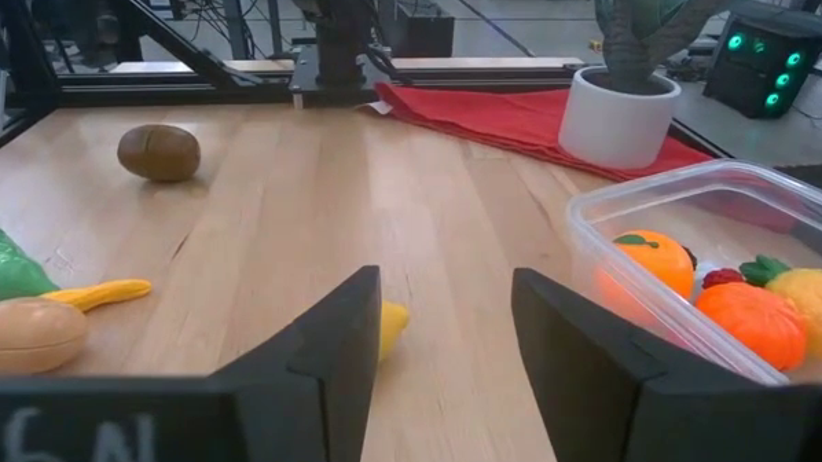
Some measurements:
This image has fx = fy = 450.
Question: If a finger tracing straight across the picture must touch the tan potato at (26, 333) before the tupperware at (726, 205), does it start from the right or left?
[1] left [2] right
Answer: 1

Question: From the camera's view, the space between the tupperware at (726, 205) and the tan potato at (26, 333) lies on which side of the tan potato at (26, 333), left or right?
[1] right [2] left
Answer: 1

